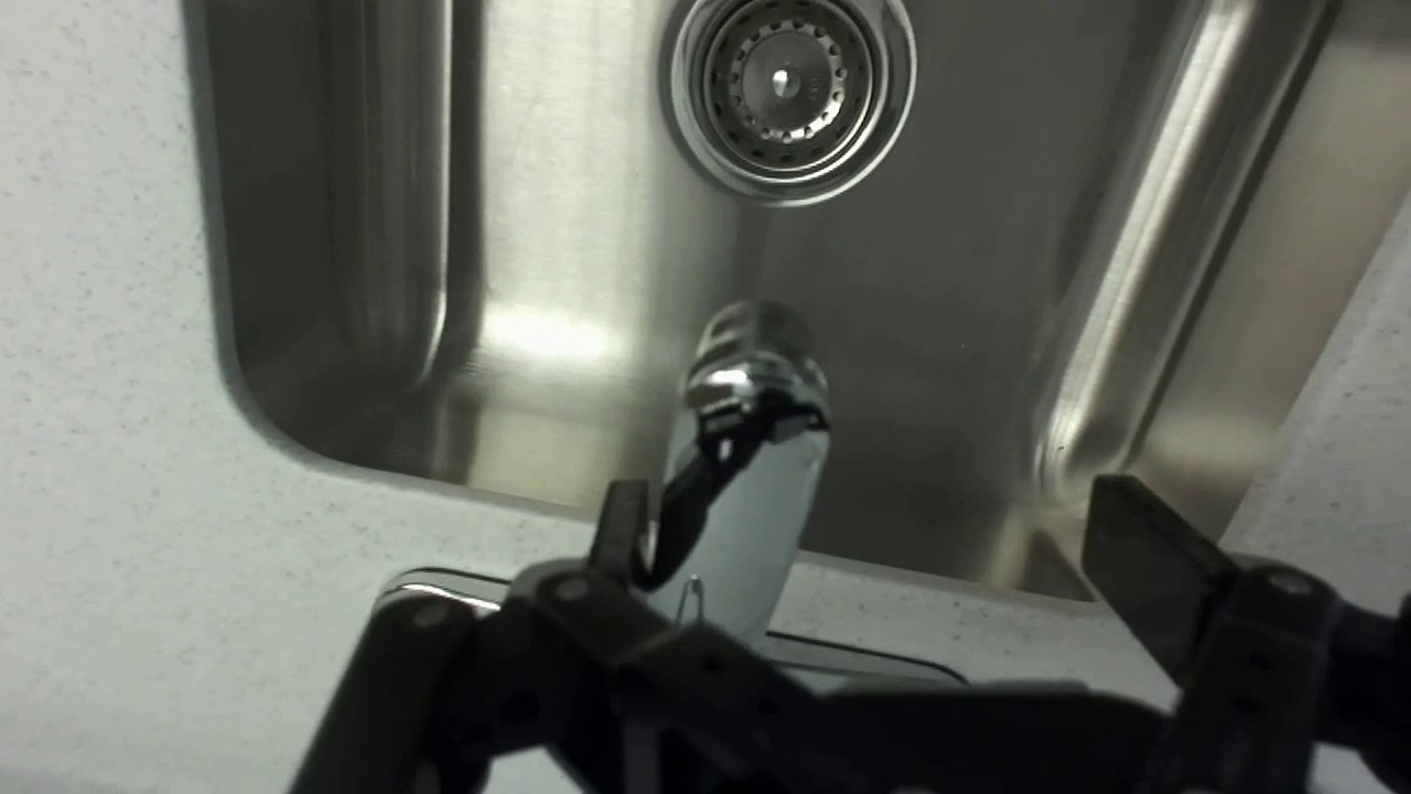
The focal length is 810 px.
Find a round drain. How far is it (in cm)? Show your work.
Position in the image: (790, 67)
Edges: (671, 101), (908, 101)
Span in the image = 908 - 671 = 237 px
Actual span ≈ 11.6 cm
Distance from the camera = focal length × actual span / span in the image = 810 × 11.6 / 237 = 39.6 cm
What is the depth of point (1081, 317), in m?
0.407
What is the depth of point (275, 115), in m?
0.322
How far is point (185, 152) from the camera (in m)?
0.270
